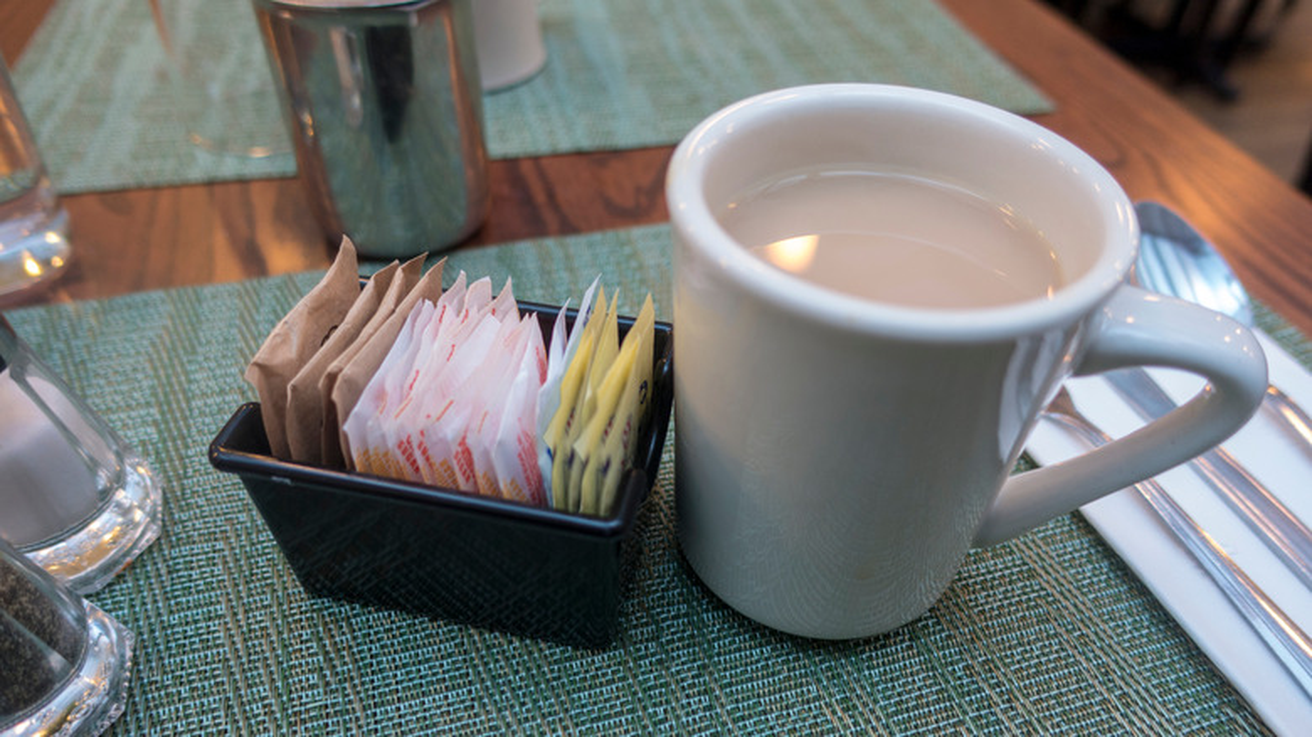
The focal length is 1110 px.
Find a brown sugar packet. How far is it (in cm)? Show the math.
Position in the image: (301, 342)
Edge pixels: (269, 448), (352, 244)
Size in the image = √((352 - 269)² + (448 - 244)²) = 220 px
Actual size ≈ 4.7 cm
Depth = focal length × actual size / size in the image = 1110 × 4.7 / 220 = 23.7 cm
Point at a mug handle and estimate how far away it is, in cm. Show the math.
Position in the image: (1159, 438)
Edge pixels: (978, 546), (1233, 320)
Size in the image = √((1233 - 978)² + (546 - 320)²) = 341 px
Actual size ≈ 6.5 cm
Depth = focal length × actual size / size in the image = 1110 × 6.5 / 341 = 21.2 cm
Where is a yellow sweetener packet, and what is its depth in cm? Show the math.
Position in the image: (614, 416)
Edge pixels: (584, 512), (650, 296)
Size in the image = √((650 - 584)² + (512 - 296)²) = 226 px
Actual size ≈ 4.5 cm
Depth = focal length × actual size / size in the image = 1110 × 4.5 / 226 = 22.1 cm
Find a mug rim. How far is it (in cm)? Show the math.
Position in the image: (875, 312)
Edge pixels: (666, 184), (1131, 265)
Size in the image = √((1131 - 666)² + (265 - 184)²) = 472 px
Actual size ≈ 8.2 cm
Depth = focal length × actual size / size in the image = 1110 × 8.2 / 472 = 19.3 cm
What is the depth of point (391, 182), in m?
0.341
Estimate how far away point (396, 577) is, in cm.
24.5
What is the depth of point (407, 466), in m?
0.229
